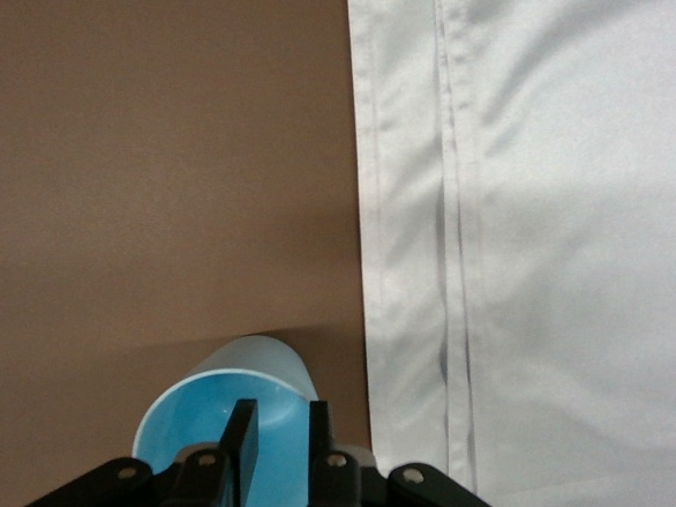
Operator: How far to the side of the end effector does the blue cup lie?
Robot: left 11 millimetres
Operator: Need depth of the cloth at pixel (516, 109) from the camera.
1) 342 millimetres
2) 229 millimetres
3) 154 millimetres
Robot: 2
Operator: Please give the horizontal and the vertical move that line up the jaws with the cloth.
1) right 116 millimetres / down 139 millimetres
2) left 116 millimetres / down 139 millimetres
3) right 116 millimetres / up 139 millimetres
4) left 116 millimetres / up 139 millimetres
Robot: 3
